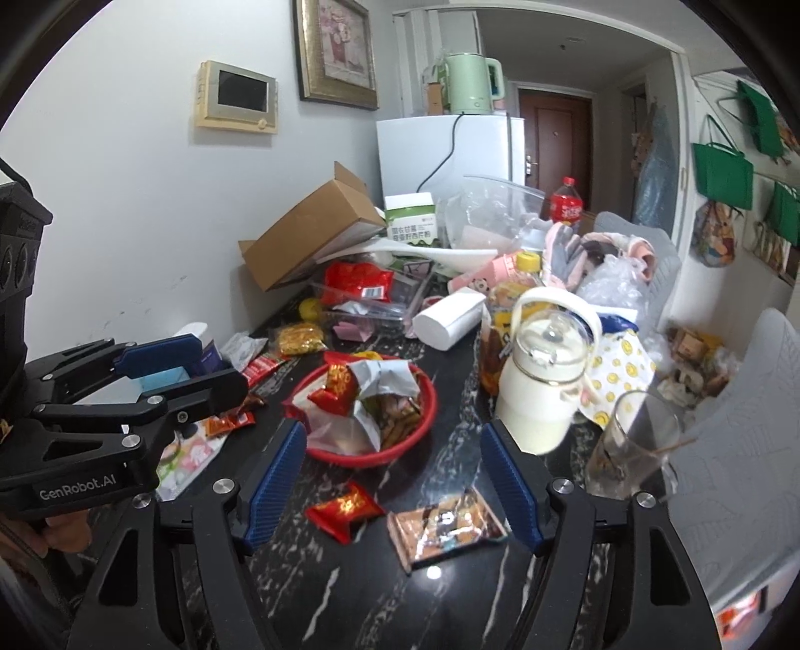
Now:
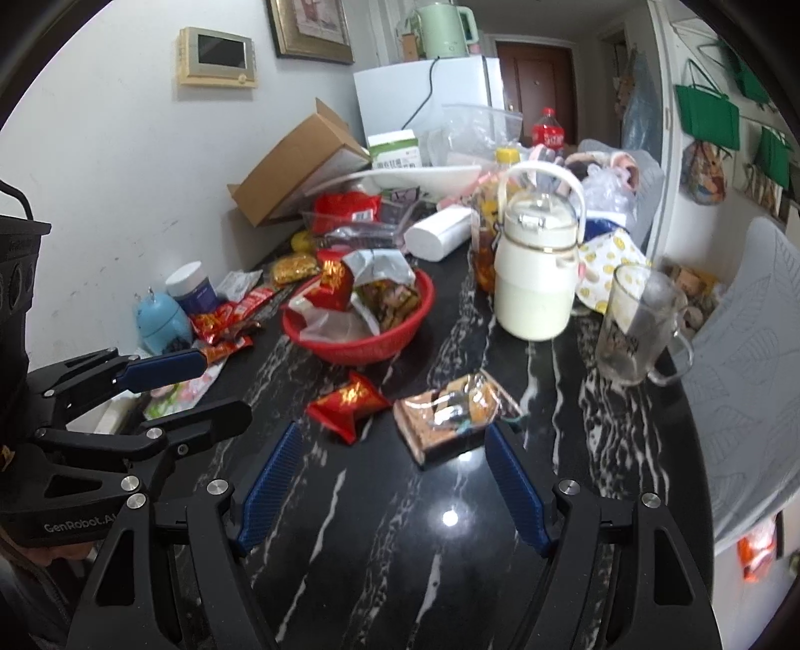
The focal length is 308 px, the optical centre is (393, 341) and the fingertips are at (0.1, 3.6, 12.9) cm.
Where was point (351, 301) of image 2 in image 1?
[355, 410]
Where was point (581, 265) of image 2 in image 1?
[585, 391]
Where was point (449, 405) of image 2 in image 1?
[438, 523]
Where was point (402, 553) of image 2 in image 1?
[384, 642]
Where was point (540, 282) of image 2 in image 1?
[542, 412]
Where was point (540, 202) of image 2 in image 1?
[553, 332]
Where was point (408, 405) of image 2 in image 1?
[400, 519]
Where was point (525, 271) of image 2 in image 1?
[529, 400]
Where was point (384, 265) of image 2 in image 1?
[389, 379]
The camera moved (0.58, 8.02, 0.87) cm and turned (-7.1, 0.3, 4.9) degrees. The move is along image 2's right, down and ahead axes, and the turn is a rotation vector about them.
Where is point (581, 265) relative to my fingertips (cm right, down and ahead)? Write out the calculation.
Same point in image 1: (585, 391)
Lens distortion: too large to triangulate
Depth by eye ≈ 27.2 cm
Right of the camera ≈ 19.6 cm
Down from the camera ≈ -7.9 cm
From the fingertips = (right, down, depth) − fingertips = (19.6, -7.9, 27.2) − (0.1, 3.6, 12.9) = (19.5, -11.5, 14.3) cm
If I closed now, would that point be between the fingertips? no
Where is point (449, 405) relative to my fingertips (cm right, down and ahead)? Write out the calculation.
Same point in image 1: (438, 523)
Lens distortion: too large to triangulate
Depth by eye ≈ 26.6 cm
Right of the camera = (x − centre x) × depth ÷ focal length = (449 − 393) × 26.6 ÷ 308 = 4.8 cm
Down from the camera = (y − centre y) × depth ÷ focal length = (405 − 341) × 26.6 ÷ 308 = 5.5 cm
From the fingertips = (right, down, depth) − fingertips = (4.8, 5.5, 26.6) − (0.1, 3.6, 12.9) = (4.7, 1.9, 13.7) cm
If I closed now, would that point be between the fingertips? no
